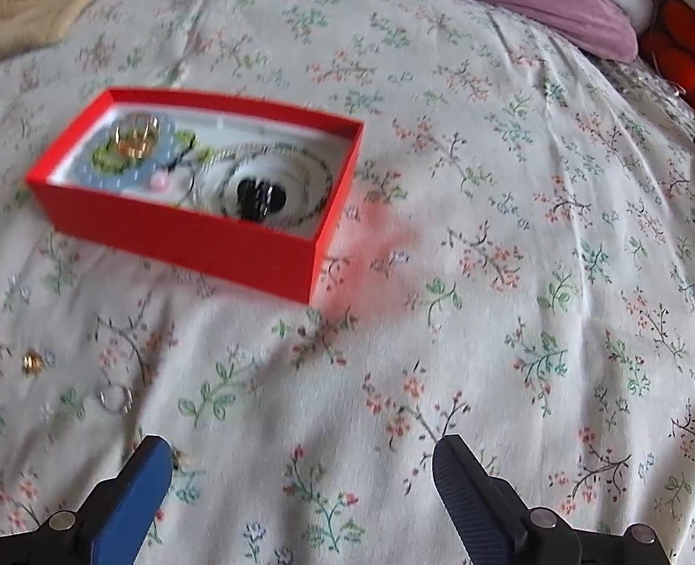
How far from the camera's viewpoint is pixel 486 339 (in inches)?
7.92

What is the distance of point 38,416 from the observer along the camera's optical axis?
14.8cm

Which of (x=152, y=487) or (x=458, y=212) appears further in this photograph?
(x=458, y=212)

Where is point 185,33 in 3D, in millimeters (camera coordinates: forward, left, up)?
(307, 151, 260)

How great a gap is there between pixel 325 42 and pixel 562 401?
0.349 meters

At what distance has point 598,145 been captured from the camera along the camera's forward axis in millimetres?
307

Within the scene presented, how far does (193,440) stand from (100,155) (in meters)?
0.175

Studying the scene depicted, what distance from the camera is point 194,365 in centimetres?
17.8

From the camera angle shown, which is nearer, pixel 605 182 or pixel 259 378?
pixel 259 378

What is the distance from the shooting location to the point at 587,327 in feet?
0.712

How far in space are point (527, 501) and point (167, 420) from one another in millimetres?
188

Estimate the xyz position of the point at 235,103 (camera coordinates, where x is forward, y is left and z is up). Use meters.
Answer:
(0.208, 0.063, 0.110)

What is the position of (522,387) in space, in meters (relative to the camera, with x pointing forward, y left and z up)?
(0.192, -0.097, -0.054)

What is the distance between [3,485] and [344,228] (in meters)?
0.255

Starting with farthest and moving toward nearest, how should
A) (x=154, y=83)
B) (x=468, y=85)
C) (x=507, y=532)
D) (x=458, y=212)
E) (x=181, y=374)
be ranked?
1. (x=468, y=85)
2. (x=154, y=83)
3. (x=458, y=212)
4. (x=181, y=374)
5. (x=507, y=532)

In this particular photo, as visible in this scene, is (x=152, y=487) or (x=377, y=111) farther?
(x=377, y=111)

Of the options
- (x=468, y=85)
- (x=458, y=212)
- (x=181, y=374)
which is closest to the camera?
(x=181, y=374)

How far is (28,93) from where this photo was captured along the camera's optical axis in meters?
0.290

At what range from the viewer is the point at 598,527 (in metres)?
0.151

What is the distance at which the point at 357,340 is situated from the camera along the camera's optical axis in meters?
0.189

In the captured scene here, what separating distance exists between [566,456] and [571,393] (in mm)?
37

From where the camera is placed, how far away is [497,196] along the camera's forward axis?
0.261 m

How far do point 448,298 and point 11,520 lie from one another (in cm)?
27.2
